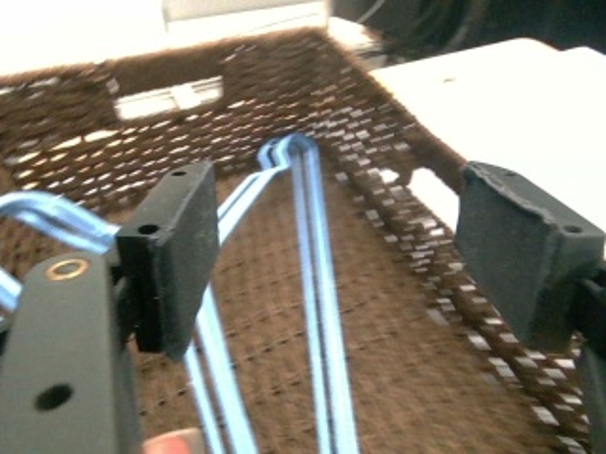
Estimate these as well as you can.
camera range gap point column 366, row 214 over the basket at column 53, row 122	6 centimeters.
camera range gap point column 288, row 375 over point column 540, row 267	17 centimeters.
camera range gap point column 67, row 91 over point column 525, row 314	19 centimeters.
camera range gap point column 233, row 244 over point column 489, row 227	22 centimeters.
